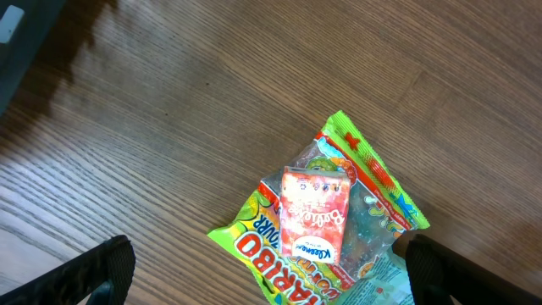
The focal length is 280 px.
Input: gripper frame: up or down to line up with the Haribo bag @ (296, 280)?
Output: down
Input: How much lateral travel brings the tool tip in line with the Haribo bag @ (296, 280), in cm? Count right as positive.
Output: 2.3
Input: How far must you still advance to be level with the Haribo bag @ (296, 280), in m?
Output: 0.102
